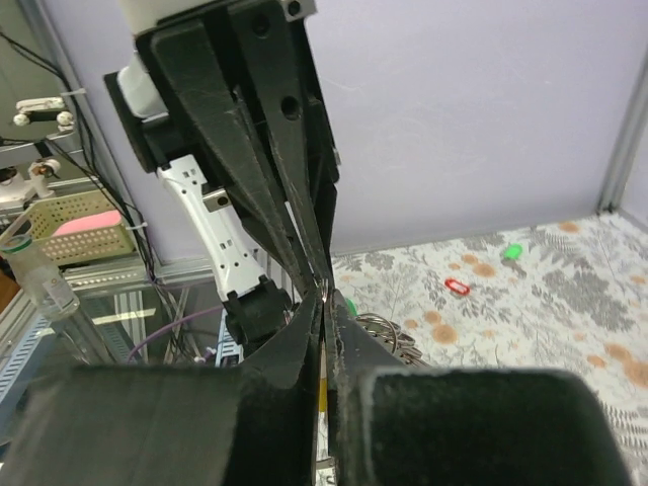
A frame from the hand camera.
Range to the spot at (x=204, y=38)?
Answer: The spot at (x=204, y=38) sits about 15.1 cm away.
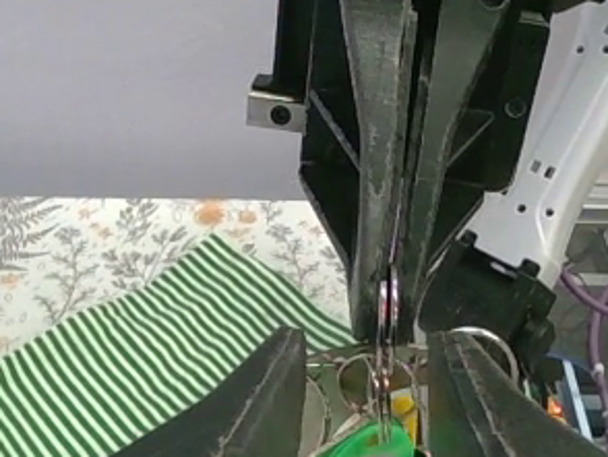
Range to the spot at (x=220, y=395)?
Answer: The spot at (x=220, y=395) sits about 10.7 cm away.
